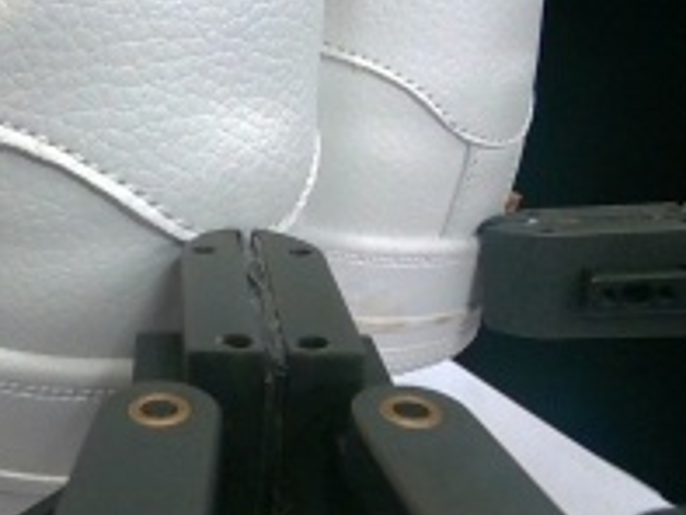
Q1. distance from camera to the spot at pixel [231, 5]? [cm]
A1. 12.0 centimeters.

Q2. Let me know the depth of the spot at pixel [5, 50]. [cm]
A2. 10.3 centimeters.

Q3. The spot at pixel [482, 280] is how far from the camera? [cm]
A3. 18.5 centimeters.

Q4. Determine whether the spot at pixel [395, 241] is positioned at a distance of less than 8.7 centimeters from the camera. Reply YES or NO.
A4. NO.

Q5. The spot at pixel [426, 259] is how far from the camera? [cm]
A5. 17.2 centimeters.

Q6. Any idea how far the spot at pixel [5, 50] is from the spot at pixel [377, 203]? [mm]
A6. 83 millimeters.

